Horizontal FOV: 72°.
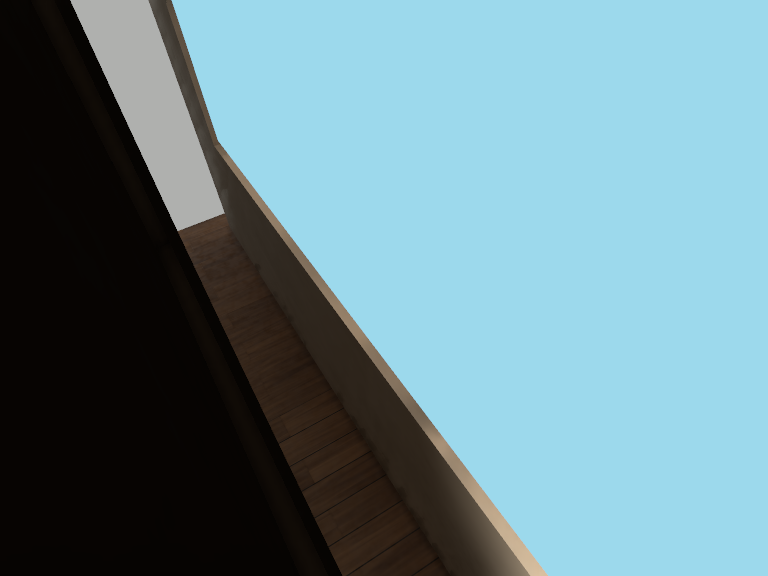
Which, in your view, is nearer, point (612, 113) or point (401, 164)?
point (612, 113)

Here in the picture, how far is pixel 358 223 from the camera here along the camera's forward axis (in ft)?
4.460

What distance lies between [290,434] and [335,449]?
246 millimetres

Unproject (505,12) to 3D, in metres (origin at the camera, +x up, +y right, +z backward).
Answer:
(0.318, 0.140, -0.604)

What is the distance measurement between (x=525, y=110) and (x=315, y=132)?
818mm

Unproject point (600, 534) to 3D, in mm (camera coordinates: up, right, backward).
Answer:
(-434, 381, -922)

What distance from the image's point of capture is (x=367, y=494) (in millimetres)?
2353

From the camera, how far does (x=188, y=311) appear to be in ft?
10.610

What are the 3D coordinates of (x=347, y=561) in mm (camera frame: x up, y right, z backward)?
(-1130, -151, -2162)

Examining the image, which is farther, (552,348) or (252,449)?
(252,449)

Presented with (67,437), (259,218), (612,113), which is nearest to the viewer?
(67,437)

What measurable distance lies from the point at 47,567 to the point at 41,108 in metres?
0.975

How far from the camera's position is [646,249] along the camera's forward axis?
1.864 ft

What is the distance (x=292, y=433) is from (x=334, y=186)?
158.2 centimetres

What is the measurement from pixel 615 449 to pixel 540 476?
0.973ft

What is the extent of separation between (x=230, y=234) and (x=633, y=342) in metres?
3.428

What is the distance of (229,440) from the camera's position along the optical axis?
1.769 m

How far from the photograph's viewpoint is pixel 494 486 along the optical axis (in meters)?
1.289

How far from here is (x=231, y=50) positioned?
5.759 feet

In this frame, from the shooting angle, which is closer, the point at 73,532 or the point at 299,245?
the point at 73,532

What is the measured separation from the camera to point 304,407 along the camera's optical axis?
2.694 meters

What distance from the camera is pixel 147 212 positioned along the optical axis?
350.3 centimetres

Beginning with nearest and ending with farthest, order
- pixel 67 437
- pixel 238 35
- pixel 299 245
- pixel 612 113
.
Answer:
pixel 67 437, pixel 612 113, pixel 238 35, pixel 299 245
